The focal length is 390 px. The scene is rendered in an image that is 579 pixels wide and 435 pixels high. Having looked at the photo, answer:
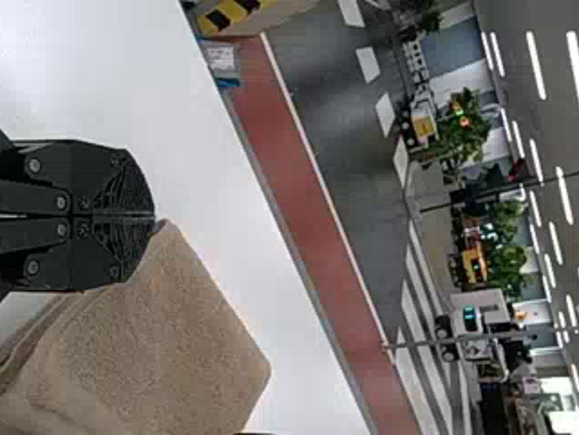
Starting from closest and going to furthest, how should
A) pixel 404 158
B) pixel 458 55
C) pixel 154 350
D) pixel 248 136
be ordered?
pixel 154 350 → pixel 248 136 → pixel 404 158 → pixel 458 55

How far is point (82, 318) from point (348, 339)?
2.844 meters

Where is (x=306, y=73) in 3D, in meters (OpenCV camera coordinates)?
(0.161, -1.350, 3.670)

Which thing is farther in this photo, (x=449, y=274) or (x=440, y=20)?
(x=440, y=20)

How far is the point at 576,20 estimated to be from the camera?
15.921 feet

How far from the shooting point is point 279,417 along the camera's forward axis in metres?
0.476

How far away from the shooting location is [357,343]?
3.038m

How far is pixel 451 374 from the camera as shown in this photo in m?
6.386

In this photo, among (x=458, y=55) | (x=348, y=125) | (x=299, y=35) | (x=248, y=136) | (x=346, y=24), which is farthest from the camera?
(x=458, y=55)

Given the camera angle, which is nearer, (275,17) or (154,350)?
(154,350)

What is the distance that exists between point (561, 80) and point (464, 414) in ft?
18.277

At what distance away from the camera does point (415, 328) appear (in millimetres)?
4985

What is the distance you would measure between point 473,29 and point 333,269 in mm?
12565

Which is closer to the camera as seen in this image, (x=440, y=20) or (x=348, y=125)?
(x=348, y=125)

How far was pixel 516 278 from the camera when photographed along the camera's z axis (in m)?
9.830

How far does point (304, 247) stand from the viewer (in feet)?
8.612

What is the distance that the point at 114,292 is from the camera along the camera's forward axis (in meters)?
0.271

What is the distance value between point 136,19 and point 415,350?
4.929 metres

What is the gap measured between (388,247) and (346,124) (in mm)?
1568

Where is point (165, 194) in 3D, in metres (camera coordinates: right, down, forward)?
(-0.125, -0.023, 0.394)

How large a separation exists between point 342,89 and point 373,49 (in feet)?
12.436

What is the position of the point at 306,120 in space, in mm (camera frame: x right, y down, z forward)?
(145, -824, 3337)

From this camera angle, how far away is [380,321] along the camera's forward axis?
3776 mm
